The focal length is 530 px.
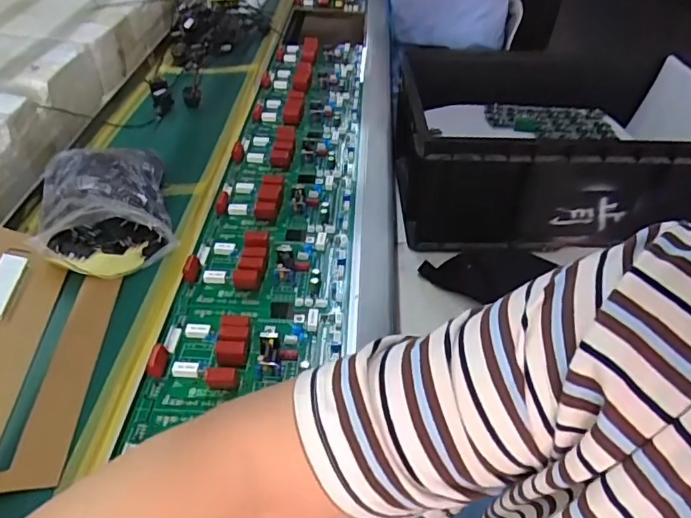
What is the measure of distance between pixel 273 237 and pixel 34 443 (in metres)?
0.305

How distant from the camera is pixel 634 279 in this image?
216 mm

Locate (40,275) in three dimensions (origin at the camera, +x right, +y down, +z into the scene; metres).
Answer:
(-0.304, 0.017, 0.549)

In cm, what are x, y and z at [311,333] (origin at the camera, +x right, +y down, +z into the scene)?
(-3.3, 7.2, 52.0)

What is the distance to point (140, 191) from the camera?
0.593m

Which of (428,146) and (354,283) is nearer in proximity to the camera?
(354,283)

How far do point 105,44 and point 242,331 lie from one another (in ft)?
2.127

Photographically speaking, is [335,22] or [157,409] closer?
[157,409]

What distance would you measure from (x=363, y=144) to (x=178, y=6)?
53.1cm

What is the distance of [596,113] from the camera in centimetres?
102.2

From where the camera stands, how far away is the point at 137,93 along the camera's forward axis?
92.1 cm

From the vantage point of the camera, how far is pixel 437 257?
36.14 inches

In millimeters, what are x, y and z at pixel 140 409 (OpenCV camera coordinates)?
(-173, 128, 461)

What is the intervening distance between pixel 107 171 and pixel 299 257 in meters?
0.231

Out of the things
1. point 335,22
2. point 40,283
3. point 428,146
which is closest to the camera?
point 40,283

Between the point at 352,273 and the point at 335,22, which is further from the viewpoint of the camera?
the point at 335,22

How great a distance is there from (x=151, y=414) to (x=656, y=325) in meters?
0.394

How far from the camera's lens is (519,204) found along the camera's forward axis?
88.7cm

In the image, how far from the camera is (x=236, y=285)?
56.1 centimetres

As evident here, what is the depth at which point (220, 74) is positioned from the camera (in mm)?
935

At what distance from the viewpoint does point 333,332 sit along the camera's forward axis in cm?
52.0

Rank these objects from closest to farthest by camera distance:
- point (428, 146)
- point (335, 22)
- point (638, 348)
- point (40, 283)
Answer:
point (638, 348) < point (40, 283) < point (428, 146) < point (335, 22)

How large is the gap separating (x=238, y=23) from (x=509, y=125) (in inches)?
22.49
